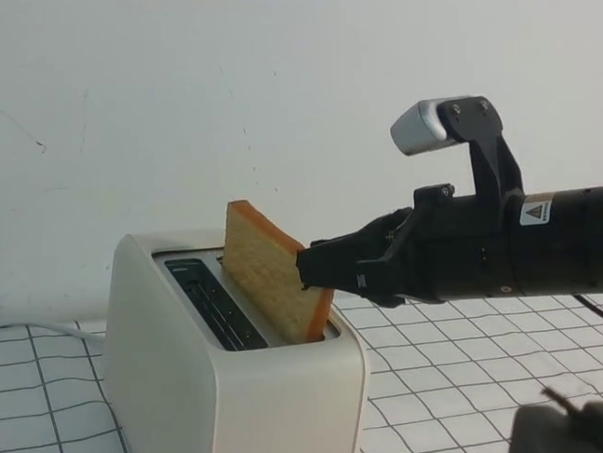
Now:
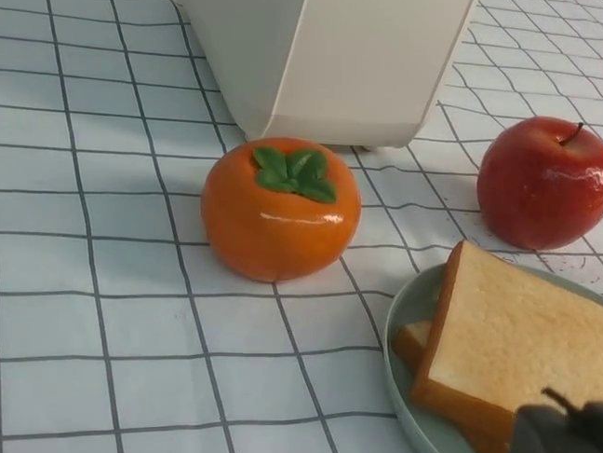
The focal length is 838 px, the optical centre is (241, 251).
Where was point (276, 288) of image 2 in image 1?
out of view
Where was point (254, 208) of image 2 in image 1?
out of view
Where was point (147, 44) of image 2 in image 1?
out of view
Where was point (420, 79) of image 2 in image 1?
out of view
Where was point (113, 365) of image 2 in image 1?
out of view
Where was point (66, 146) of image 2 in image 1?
out of view
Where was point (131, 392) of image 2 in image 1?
out of view
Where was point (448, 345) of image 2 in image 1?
out of view
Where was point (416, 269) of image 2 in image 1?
out of view
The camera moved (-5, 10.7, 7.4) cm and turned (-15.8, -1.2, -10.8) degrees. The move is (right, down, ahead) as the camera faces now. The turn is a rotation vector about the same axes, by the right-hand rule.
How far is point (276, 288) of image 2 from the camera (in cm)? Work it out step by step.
Same point in image 1: out of view, so can't triangulate
Depth ≈ 45.9 cm
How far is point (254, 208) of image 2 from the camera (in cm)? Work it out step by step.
Same point in image 1: out of view, so can't triangulate
Depth ≈ 41.2 cm
